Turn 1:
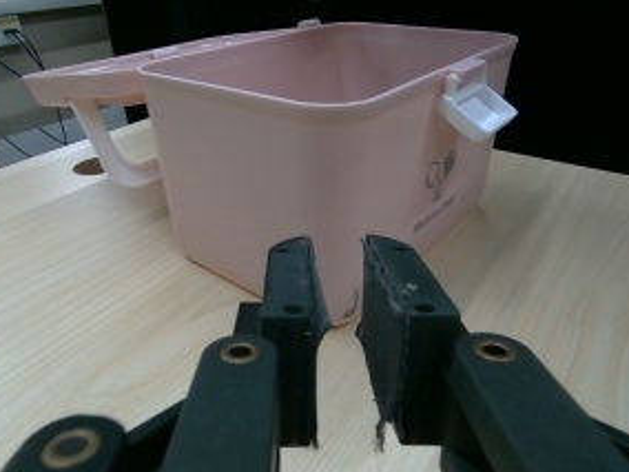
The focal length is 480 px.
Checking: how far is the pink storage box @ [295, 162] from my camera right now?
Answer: About 219 millimetres.
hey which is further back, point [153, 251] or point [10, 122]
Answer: Point [10, 122].
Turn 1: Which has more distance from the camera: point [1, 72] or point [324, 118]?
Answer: Point [1, 72].
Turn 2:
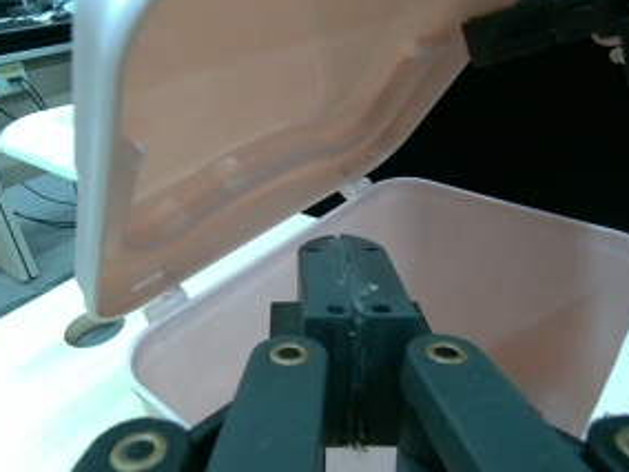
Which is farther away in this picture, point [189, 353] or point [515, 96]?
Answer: Point [515, 96].
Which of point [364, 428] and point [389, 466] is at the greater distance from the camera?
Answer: Point [389, 466].
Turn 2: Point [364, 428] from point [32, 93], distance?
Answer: About 1557 millimetres.
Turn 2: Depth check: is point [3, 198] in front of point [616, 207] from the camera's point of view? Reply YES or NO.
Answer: NO.
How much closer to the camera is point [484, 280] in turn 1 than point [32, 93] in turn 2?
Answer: 1025 millimetres.
